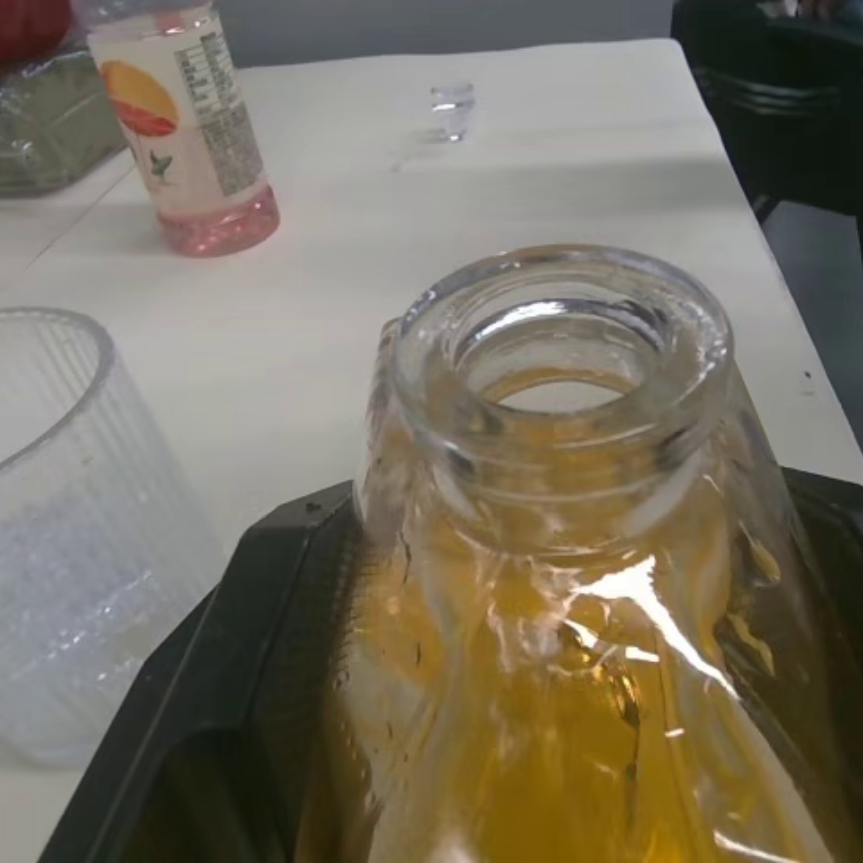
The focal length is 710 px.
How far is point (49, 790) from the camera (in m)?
0.17
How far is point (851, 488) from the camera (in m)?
0.08
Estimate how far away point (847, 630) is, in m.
0.07
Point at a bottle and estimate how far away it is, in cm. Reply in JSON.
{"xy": [162, 58], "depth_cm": 32.4}
